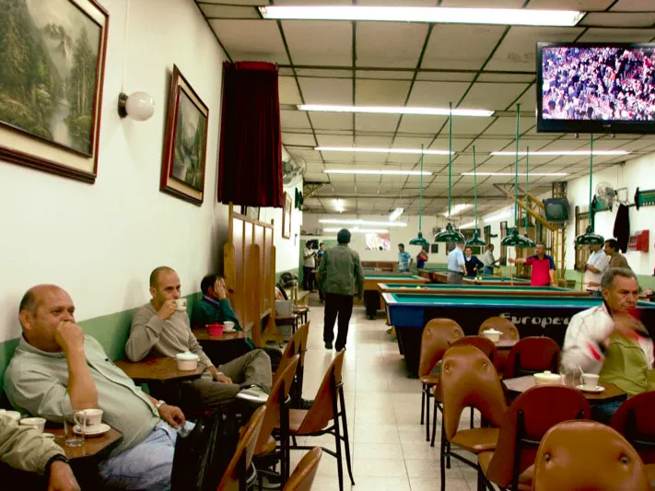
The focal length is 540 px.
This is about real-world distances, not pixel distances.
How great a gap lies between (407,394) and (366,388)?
47 centimetres

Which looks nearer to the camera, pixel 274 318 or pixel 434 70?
pixel 434 70

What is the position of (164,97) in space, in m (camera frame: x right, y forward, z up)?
(-1.24, 4.13, 1.13)

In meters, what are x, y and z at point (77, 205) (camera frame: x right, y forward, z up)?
(-1.28, 2.78, 0.20)

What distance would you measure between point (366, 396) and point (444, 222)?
21.2m

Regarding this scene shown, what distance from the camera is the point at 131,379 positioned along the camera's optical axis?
2762 millimetres

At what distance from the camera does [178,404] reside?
10.9ft

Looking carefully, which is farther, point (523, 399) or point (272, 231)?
point (272, 231)

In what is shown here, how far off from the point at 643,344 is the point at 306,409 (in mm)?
2146

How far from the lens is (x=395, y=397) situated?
556cm

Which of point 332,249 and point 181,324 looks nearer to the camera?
point 181,324

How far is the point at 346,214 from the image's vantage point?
85.1 ft

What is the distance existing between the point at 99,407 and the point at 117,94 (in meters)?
1.87

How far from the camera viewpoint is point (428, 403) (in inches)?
171

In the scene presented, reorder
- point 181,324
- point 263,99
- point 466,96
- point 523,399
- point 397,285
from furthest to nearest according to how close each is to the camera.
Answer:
point 397,285 > point 466,96 > point 263,99 > point 181,324 > point 523,399

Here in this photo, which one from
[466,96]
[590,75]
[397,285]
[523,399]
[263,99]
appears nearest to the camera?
[523,399]

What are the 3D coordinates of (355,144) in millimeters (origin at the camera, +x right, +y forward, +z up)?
(514, 10113, 1883)

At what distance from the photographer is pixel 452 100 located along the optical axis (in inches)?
288

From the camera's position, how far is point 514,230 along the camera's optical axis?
8298mm

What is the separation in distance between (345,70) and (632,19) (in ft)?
9.47

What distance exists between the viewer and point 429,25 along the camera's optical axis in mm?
5049

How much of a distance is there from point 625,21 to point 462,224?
22602mm

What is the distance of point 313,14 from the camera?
187 inches
